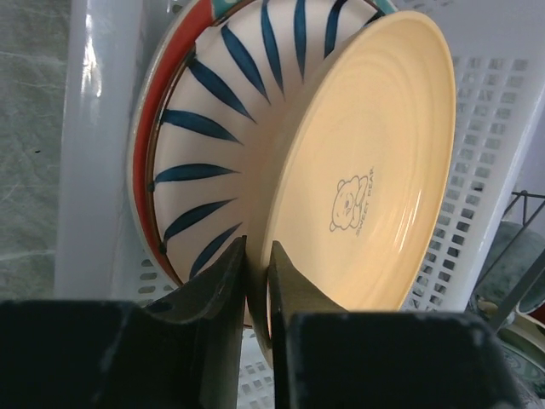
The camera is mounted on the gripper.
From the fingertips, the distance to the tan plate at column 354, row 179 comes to 7.9 centimetres.
